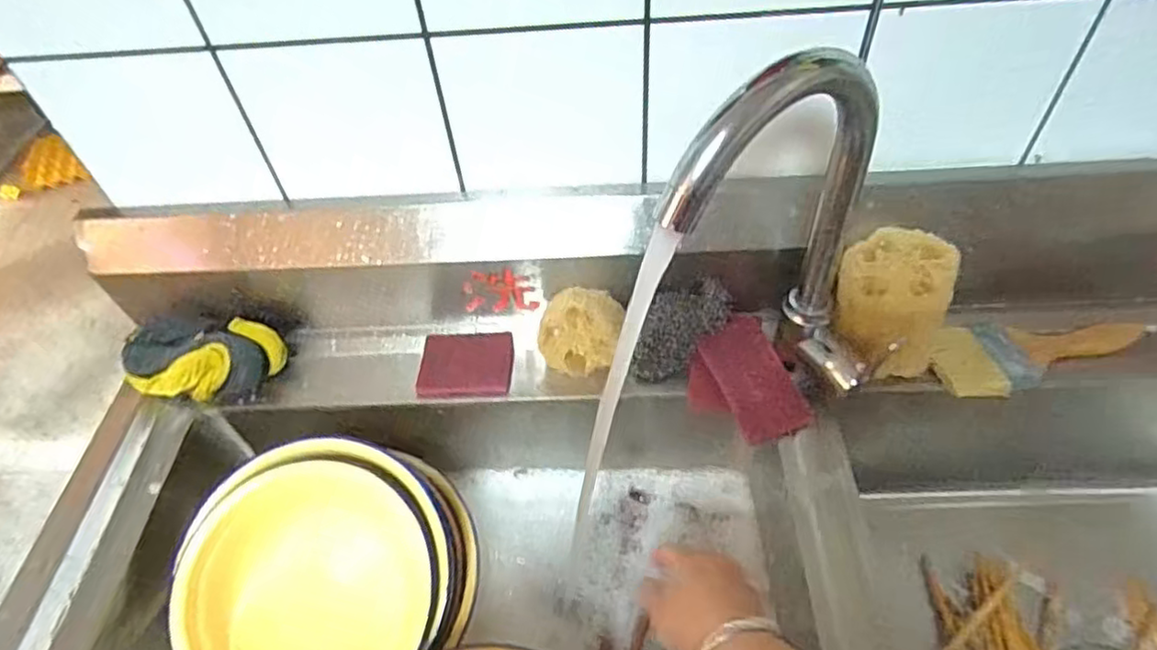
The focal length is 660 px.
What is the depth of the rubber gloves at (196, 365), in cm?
58.1
